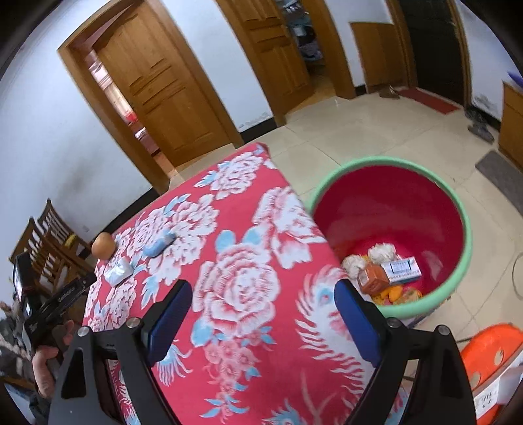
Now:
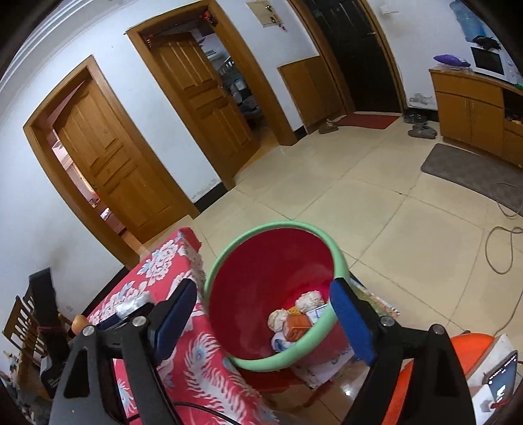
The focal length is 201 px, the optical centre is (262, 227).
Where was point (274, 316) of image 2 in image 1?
[350, 261]
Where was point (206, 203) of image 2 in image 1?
[253, 134]
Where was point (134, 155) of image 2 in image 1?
[183, 77]
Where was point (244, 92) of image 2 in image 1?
[303, 38]
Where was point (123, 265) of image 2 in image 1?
[151, 186]
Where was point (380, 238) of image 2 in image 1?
hidden
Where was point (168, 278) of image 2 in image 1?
[252, 193]
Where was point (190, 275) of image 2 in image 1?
[291, 192]
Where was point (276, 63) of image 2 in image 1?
[348, 18]
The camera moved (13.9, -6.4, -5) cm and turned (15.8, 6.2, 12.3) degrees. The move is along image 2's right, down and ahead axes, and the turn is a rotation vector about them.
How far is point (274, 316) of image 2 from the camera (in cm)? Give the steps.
In image 1: (350, 261)
Lens distortion: too large to triangulate
Estimated depth ≈ 42.7 cm
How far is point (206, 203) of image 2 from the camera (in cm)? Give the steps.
In image 1: (253, 134)
Lens distortion: too large to triangulate
Estimated depth ≈ 191.0 cm
